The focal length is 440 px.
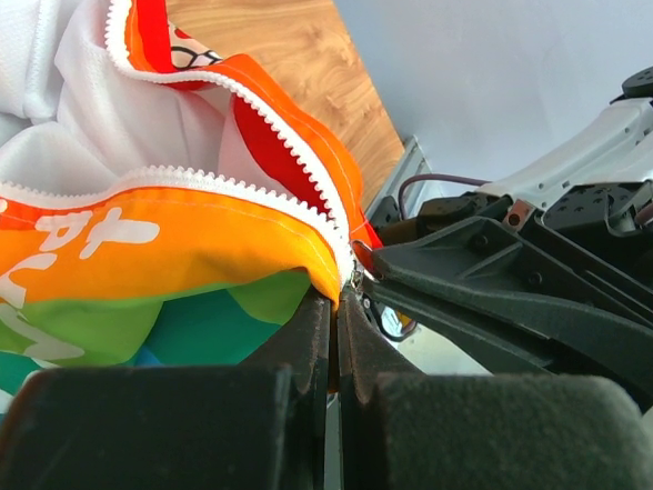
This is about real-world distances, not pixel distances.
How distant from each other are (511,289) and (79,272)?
0.513ft

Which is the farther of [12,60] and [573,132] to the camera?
[573,132]

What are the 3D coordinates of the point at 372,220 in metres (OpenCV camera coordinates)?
(0.054, -0.029, 0.509)

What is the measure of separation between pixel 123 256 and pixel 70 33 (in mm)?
117

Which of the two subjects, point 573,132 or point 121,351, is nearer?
point 121,351

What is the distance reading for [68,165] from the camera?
0.624 ft

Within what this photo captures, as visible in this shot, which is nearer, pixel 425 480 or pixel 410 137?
pixel 425 480

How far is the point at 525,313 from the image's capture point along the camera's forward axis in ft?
0.538

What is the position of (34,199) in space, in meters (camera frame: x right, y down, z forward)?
(-0.118, -0.018, 0.176)

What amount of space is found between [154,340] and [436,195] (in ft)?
2.119

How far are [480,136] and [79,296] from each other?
680mm

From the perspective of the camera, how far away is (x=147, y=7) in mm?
194

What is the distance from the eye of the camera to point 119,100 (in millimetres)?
185

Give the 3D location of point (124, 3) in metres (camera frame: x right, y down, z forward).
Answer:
(-0.087, -0.105, 0.187)

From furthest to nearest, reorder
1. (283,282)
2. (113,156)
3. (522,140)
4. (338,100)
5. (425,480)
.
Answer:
(522,140) → (338,100) → (113,156) → (283,282) → (425,480)

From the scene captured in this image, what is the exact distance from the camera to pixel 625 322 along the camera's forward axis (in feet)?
0.521

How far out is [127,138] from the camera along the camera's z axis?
0.618ft

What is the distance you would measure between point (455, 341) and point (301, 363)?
0.107 m

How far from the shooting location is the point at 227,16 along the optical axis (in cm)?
39.0

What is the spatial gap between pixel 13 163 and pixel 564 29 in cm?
64.6

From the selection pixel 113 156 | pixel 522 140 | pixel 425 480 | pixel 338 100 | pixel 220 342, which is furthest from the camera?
pixel 522 140

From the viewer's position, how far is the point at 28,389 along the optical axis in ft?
0.113

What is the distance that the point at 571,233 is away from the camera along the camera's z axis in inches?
11.00
